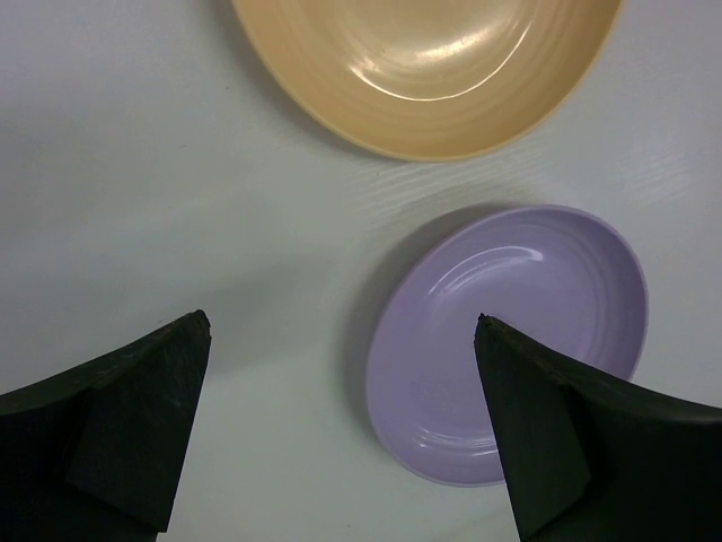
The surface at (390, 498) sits 32.1 centimeters from the camera.
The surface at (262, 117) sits 21.7 centimeters from the camera.
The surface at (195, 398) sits 13.4 centimeters from the camera.
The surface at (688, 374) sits 36.1 centimeters from the camera.
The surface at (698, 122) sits 28.3 centimeters from the camera.
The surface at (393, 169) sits 24.2 centimeters from the camera.
